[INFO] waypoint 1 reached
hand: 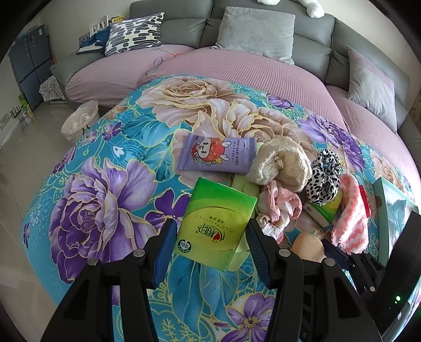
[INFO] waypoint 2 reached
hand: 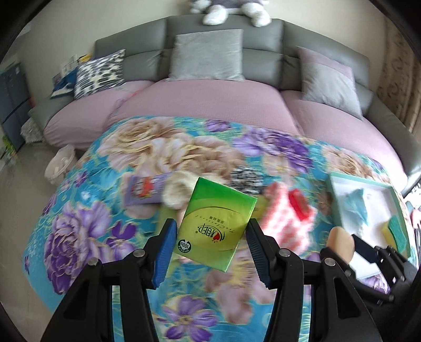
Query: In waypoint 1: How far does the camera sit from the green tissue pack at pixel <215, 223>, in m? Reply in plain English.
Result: Somewhere near 0.11 m.
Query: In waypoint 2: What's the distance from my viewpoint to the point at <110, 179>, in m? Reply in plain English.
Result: It's roughly 0.30 m from the lens.
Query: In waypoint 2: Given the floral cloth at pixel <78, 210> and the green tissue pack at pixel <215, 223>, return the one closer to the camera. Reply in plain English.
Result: the green tissue pack
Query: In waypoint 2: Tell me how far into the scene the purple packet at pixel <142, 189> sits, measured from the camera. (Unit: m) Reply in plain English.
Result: The depth is 0.26 m.
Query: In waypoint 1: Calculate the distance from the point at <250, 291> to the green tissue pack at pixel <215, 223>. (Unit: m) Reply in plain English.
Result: 0.10 m or so.
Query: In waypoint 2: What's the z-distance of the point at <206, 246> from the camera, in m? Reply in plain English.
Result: Approximately 0.11 m.
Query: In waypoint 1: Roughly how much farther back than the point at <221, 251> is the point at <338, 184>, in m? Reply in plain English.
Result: 0.05 m farther.
